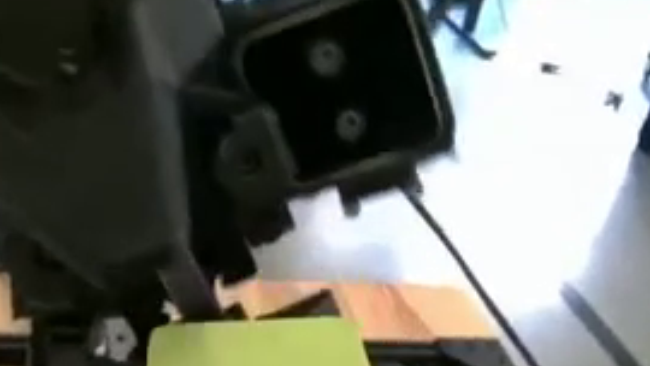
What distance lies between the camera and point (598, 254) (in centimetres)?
282.5

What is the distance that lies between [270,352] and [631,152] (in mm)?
3835

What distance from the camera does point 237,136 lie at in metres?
0.182

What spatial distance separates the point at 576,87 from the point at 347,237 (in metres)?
2.266

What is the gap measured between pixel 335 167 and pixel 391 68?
0.088ft

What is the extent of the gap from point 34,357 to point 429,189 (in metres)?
2.562

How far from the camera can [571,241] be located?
2.865 m

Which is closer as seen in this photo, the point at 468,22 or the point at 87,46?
the point at 87,46

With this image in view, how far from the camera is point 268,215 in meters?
0.193

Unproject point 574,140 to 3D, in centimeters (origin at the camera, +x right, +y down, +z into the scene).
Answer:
(107.3, -17.1, 370.7)

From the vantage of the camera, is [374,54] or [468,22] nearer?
[374,54]

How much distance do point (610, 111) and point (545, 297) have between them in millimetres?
1895

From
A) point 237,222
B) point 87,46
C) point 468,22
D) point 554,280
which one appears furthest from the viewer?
point 468,22

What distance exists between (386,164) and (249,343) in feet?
0.358

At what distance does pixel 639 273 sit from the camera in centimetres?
275.3

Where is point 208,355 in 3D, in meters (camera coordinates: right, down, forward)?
(-0.015, 0.021, 0.096)

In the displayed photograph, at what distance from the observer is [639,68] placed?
14.904ft

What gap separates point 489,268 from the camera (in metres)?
2.617

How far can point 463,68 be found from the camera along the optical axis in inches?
173.34

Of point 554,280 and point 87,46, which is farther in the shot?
point 554,280

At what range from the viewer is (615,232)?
299.5cm

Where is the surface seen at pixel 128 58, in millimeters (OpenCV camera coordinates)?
(-32, -20, 125)

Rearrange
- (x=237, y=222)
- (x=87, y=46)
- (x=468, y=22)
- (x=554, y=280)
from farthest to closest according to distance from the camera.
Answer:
(x=468, y=22) → (x=554, y=280) → (x=237, y=222) → (x=87, y=46)
